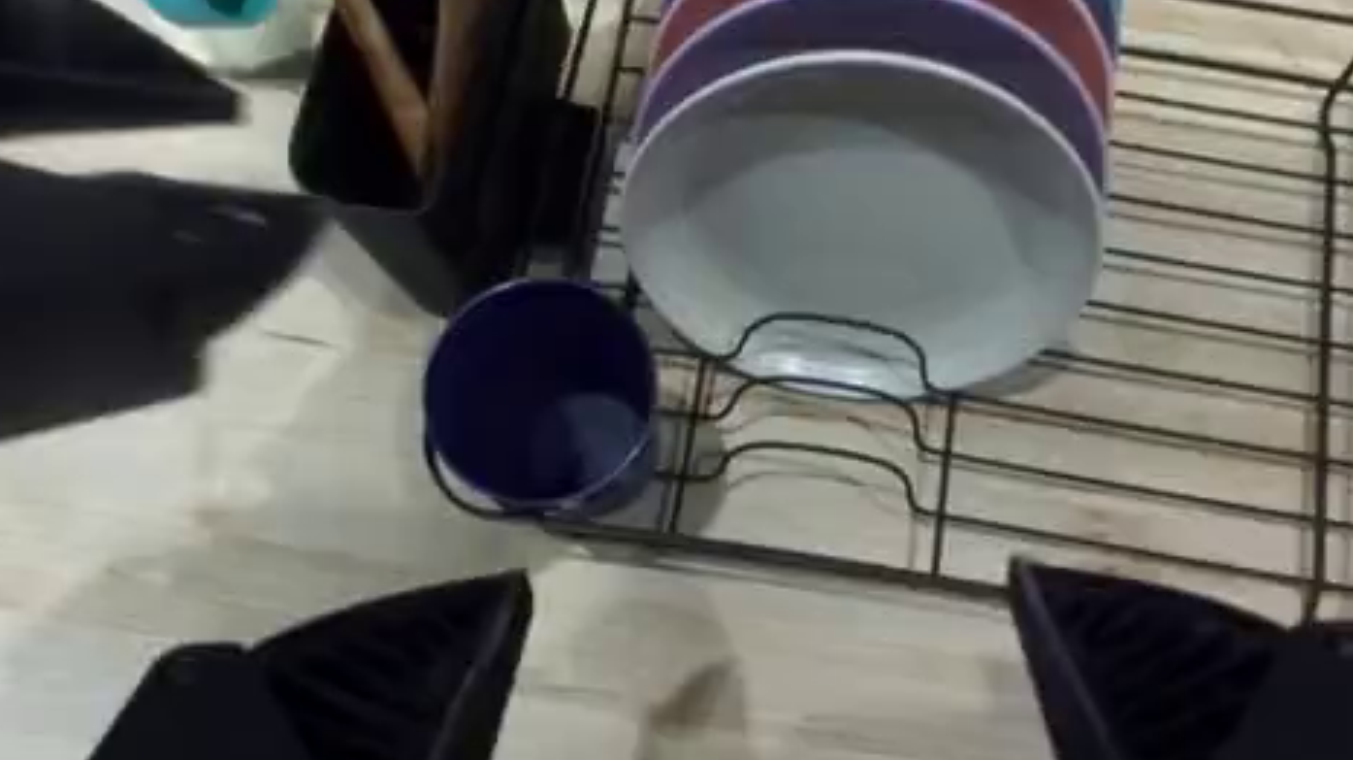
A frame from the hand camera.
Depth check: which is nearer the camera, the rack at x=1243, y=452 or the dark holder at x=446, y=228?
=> The dark holder.
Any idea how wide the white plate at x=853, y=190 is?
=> About 17.0 centimeters.
